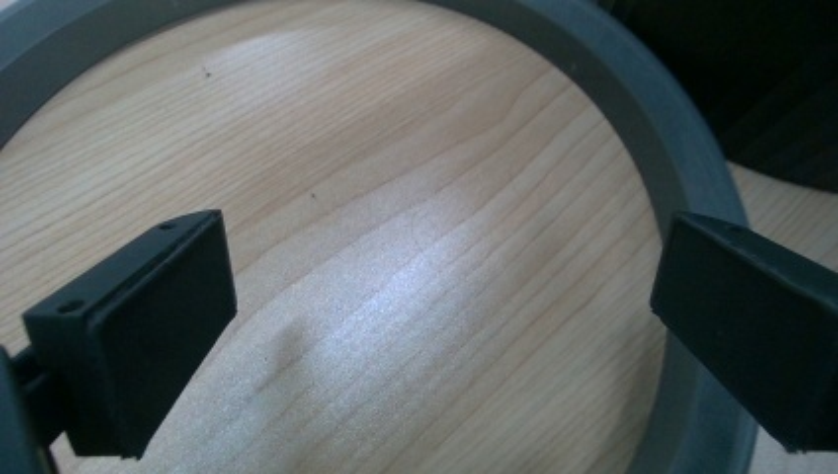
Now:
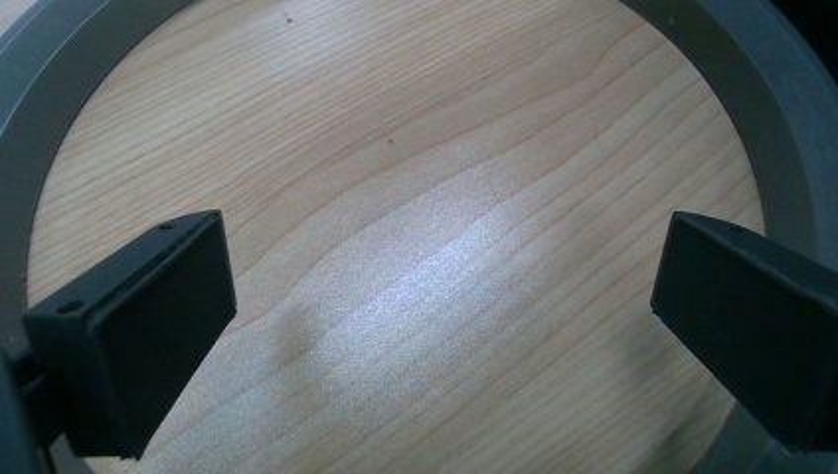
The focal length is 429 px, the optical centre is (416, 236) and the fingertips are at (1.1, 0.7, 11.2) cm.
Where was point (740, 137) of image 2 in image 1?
[639, 173]
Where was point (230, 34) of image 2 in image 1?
[146, 91]
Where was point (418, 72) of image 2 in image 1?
[339, 123]
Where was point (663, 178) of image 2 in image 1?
[574, 217]
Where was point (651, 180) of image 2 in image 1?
[563, 219]
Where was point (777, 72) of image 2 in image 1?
[663, 117]
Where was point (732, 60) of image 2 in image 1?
[627, 103]
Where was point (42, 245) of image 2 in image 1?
out of view
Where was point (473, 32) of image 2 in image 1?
[391, 81]
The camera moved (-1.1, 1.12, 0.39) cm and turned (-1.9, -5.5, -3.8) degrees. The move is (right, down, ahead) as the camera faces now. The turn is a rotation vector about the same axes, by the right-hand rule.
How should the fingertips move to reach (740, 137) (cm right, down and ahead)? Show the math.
Match in image 1: (639, 173)
Lens distortion: small
Without the rotation = (639, 173) rotated by (1.9, 5.5, 3.8) degrees = (700, 172)
Shift in x = 700 - 740 = -40 px
Pixels from centre = 700 - 416 = 284 px
Depth = (focal length * move right - pixels from centre * move ahead) / shift = (429 * (-1.1) - 284 * 0.39) / (-40) = (-471.9 - 110.76) / (-40) = -582.66 / (-40) = 14.6 cm
Right of the camera = (x - centre x) * depth / focal length = (740 - 416) * 14.6 / 429 = 11.0 cm
Down from the camera = (y - centre y) * depth / focal length = (137 - 236) * 14.6 / 429 = -3.4 cm
From the fingertips = (right, down, depth) - fingertips = (11.0, -3.4, 14.6) - (1.1, 0.7, 11.2) = (9.9, -4.1, 3.4) cm
If I closed now, would that point be between the fingertips? no
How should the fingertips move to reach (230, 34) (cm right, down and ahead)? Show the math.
Match in image 1: (146, 91)
Lens distortion: small
Without the rotation = (146, 91) rotated by (1.9, 5.5, 3.8) degrees = (208, 67)
Shift in y = 67 - 34 = 33 px
Pixels from centre = 67 - 236 = -169 px
Depth = (focal length * move down - pixels from centre * move ahead) / shift = (429 * 1.12 - (-169) * 0.39) / 33 = (480.48 - (-65.91)) / 33 = 546.39 / 33 = 16.6 cm
Right of the camera = (x - centre x) * depth / focal length = (230 - 416) * 16.6 / 429 = -7.2 cm
Down from the camera = (y - centre y) * depth / focal length = (34 - 236) * 16.6 / 429 = -7.8 cm
From the fingertips = (right, down, depth) - fingertips = (-7.2, -7.8, 16.6) - (1.1, 0.7, 11.2) = (-8.3, -8.5, 5.4) cm
If I closed now, would that point be between the fingertips? no
